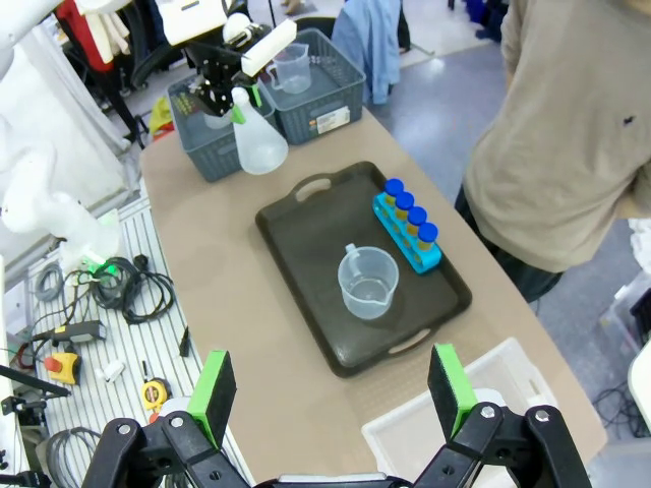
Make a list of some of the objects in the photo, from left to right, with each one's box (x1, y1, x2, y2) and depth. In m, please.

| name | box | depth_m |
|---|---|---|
| red emergency stop button | [44, 357, 63, 373] | 0.720 |
| yellow tape measure | [141, 378, 169, 412] | 0.729 |
| gray plastic basket | [168, 76, 278, 182] | 0.769 |
| dark brown tray | [255, 162, 472, 377] | 0.757 |
| gray plastic basket | [258, 28, 365, 144] | 0.788 |
| clear plastic beaker | [267, 43, 311, 95] | 0.887 |
| light blue cloth | [332, 0, 401, 105] | 1.651 |
| clear plastic beaker | [338, 244, 399, 320] | 0.665 |
| white plastic tray | [362, 338, 557, 488] | 0.555 |
| blue test tube rack | [372, 192, 442, 274] | 0.654 |

